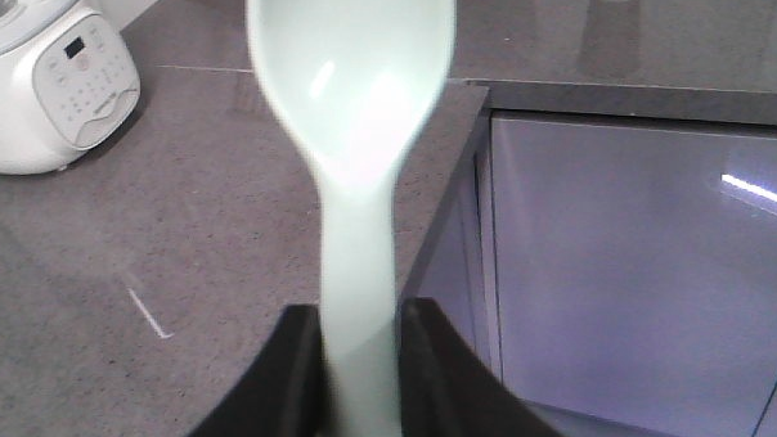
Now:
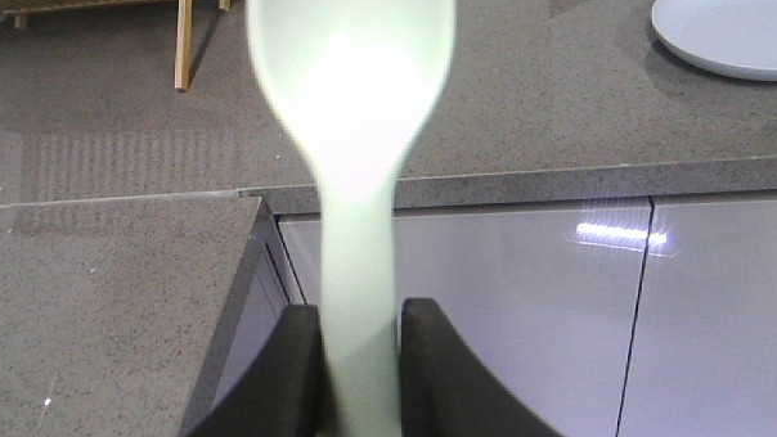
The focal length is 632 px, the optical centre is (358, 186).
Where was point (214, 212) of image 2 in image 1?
[444, 95]
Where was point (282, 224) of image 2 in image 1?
[495, 120]
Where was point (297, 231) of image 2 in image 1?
[507, 131]
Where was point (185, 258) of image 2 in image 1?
hidden
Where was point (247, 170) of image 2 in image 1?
[474, 65]
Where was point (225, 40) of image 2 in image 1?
out of view
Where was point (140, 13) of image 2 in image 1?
out of view
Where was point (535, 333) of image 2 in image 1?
[721, 268]
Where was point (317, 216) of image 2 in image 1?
[531, 116]
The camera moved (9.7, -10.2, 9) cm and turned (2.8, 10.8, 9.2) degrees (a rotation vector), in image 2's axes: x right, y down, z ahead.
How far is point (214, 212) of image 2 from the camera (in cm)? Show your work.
Same point in image 1: (444, 95)
Lens distortion: small
Corrected for the turn = (444, 95) rotated by (-2.8, -10.8, -9.2) degrees = (312, 124)
Shift in x = 312 - 214 = 98 px
Pixels from centre = 312 - 358 = -46 px
Depth = (focal length * move right - pixels from centre * move ahead) / shift = (632 * 9.7 - (-46) * 9) / 98 = (6130.4 - (-414)) / 98 = 6544.4 / 98 = 66.8 cm
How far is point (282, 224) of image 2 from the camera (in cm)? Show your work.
Same point in image 1: (495, 120)
Lens distortion: small
Corrected for the turn = (495, 120) rotated by (-2.8, -10.8, -9.2) degrees = (364, 141)
Shift in y = 141 - 224 = -83 px
Pixels from centre = 141 - 186 = -45 px
Depth = (focal length * move down - pixels from centre * move ahead) / shift = (632 * (-10.2) - (-45) * 9) / (-83) = (-6446.4 - (-405)) / (-83) = -6041.4 / (-83) = 72.8 cm
